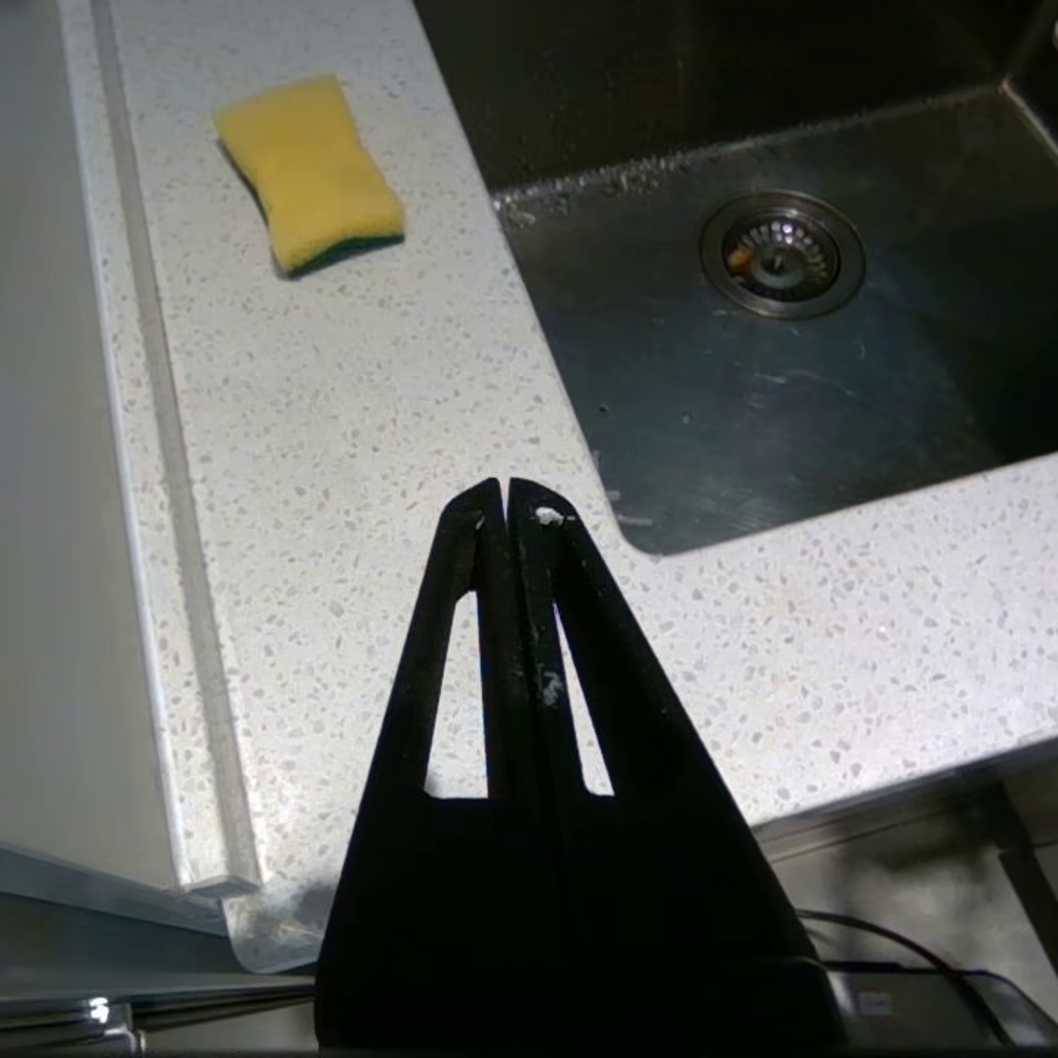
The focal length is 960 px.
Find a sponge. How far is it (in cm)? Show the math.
Position in the image: (313, 175)
Edge pixels: (255, 201), (366, 148)
Size in pixels = √((366 - 255)² + (201 - 148)²) = 123 px
True size ≈ 5.6 cm
Distance from the camera = focal length · true size / size in pixels = 960 · 5.6 / 123 = 43.7 cm
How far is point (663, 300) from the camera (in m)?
0.688
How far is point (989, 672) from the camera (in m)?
0.312
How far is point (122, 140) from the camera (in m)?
0.458
